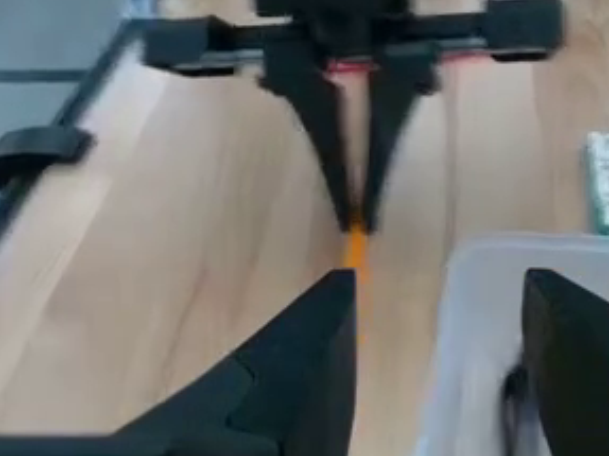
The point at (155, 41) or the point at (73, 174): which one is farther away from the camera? The point at (73, 174)
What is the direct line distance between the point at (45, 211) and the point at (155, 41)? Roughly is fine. Roughly 13 centimetres
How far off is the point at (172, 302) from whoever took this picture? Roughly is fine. Roughly 32 centimetres
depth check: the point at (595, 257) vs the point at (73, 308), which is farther The point at (73, 308)
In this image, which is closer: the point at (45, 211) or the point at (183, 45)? The point at (183, 45)
